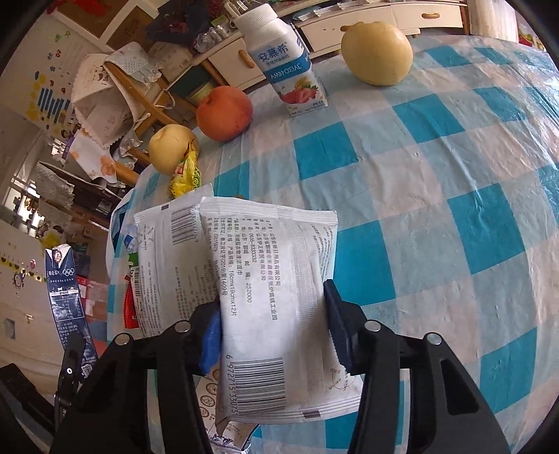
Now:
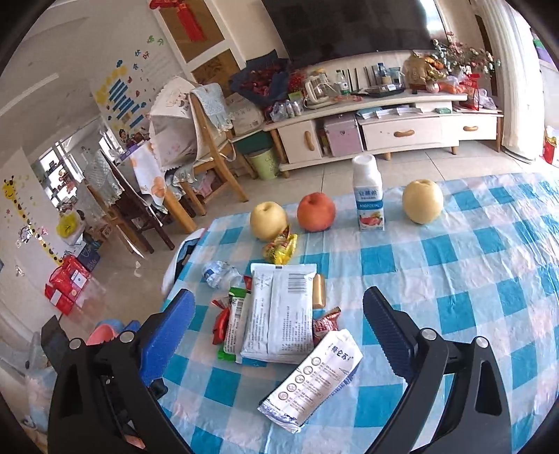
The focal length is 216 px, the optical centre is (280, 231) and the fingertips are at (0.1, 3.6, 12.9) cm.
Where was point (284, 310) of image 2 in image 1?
[172, 275]
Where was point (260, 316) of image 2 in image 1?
[150, 291]
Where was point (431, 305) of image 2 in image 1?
[441, 216]
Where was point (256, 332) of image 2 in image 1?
[152, 316]
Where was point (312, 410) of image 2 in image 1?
[250, 430]
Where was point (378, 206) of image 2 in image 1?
[301, 69]
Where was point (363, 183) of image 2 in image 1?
[259, 41]
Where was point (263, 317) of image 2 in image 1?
[153, 291]
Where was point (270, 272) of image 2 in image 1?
[154, 219]
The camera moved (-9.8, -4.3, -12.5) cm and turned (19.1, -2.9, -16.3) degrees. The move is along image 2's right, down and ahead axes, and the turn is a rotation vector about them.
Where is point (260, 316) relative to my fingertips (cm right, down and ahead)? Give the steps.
In image 1: (150, 291)
Lens distortion: too large to triangulate
Depth ≈ 27.0 cm
Right of the camera ≈ -2.8 cm
Down from the camera ≈ 11.4 cm
Offset = (right, down, depth) - fingertips = (-2.8, 11.4, 27.0) - (0.1, 3.6, 12.9) = (-2.9, 7.8, 14.1) cm
Is that point where the fingertips would close? no
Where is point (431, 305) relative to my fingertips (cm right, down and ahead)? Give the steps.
In image 1: (441, 216)
Lens distortion: too large to triangulate
Depth ≈ 23.1 cm
Right of the camera ≈ 20.8 cm
Down from the camera ≈ 10.3 cm
Offset = (right, down, depth) - fingertips = (20.8, 10.3, 23.1) - (0.1, 3.6, 12.9) = (20.7, 6.7, 10.2) cm
Is that point where the fingertips would close? no
